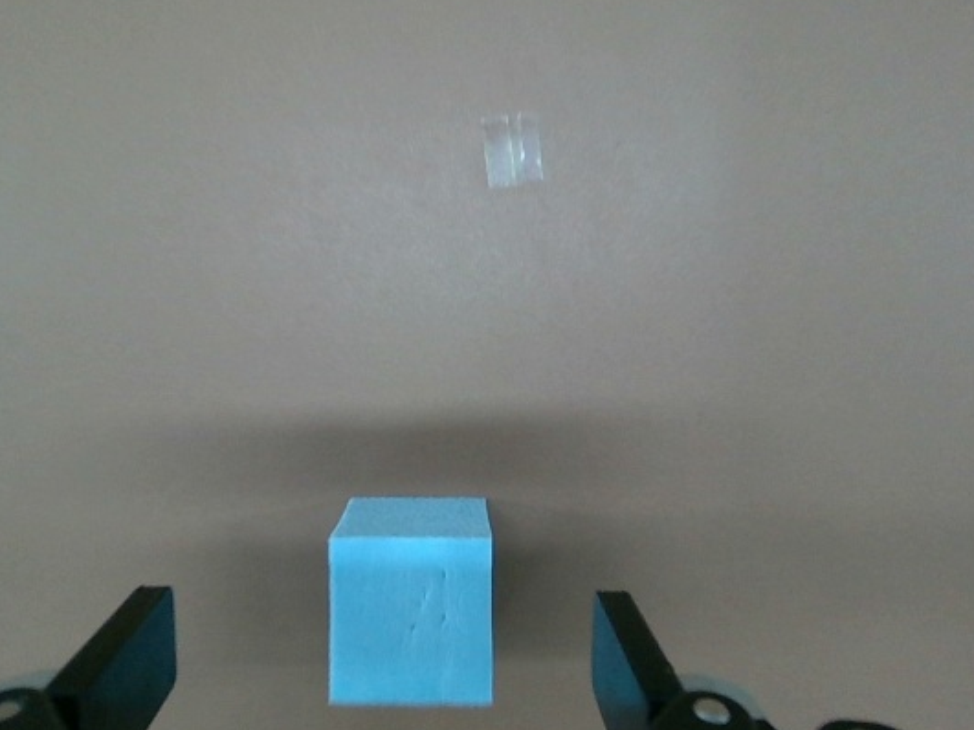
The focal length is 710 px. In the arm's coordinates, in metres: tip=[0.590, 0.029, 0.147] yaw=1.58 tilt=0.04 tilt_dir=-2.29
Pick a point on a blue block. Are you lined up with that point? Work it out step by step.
Blue block: at (411, 600)
Spot straight below the gripper: (417, 463)
Gap right in the image: about 0.001 m
Gap up in the image: about -0.029 m
Image right, in the arm's axes = (cos(yaw), sin(yaw)) = (cos(1.58), sin(1.58)) = (-0.009, 1.000)
Image up, in the arm's axes = (-sin(yaw), cos(yaw)) = (-1.000, -0.009)
Move = gap right * image right + gap up * image up = 0.001 * (-0.009, 1.000) + (-0.029) * (-1.000, -0.009) = (0.029, 0.001) m
Target = tip + move = (0.590, 0.029) + (0.029, 0.001) = (0.619, 0.030) m
Distance to move = sqrt(0.029^2 + 0.001^2) = 0.029 m
Lined up (within 0.02 m)? 0.029 >= 0.02, so no
